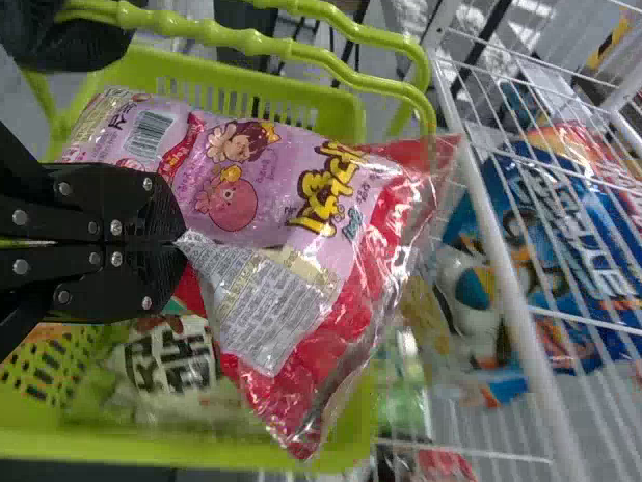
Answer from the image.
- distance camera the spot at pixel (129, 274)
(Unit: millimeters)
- approx. 141mm
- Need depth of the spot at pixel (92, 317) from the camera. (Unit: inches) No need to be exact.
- approx. 5in
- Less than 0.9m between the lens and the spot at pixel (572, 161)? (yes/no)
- yes
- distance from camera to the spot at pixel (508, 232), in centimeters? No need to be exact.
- approx. 44cm
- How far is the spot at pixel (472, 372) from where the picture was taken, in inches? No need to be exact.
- approx. 17in
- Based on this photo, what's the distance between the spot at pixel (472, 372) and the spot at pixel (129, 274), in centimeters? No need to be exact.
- approx. 39cm
